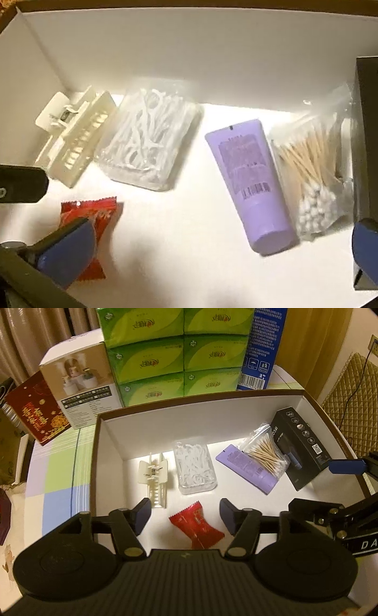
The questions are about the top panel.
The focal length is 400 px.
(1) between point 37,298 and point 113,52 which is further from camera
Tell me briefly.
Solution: The more distant is point 113,52.
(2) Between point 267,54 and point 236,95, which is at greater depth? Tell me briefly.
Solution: Point 236,95 is further away.
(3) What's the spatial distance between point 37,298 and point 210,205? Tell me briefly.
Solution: ~22.5 cm
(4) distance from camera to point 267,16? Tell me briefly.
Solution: Looks like 24.0 cm.
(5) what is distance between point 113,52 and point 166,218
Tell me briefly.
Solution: roughly 14.0 cm
